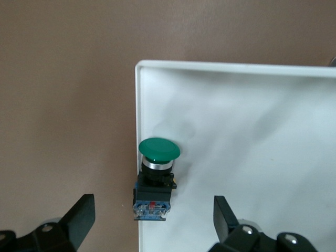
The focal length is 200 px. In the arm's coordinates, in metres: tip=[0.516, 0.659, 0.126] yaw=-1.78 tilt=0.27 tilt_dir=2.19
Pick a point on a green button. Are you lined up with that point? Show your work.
Green button: pixel (155, 176)
Spot straight below the gripper: (161, 184)
Error right in the image ≈ -0.005 m
Error up in the image ≈ 0.009 m
Image right, in the arm's axes = (cos(yaw), sin(yaw)) = (cos(-1.78), sin(-1.78)) = (-0.208, -0.978)
Image up, in the arm's axes = (-sin(yaw), cos(yaw)) = (0.978, -0.208)
Move = error right × image right + error up × image up = -0.005 × (-0.208, -0.978) + 0.009 × (0.978, -0.208) = (0.010, 0.003) m
Goal = tip + move = (0.516, 0.659) + (0.010, 0.003) = (0.526, 0.662) m
Distance to move = √(0.010² + 0.003²) = 0.010 m
Lined up (within 0.02 m)? 0.010 < 0.02, so yes
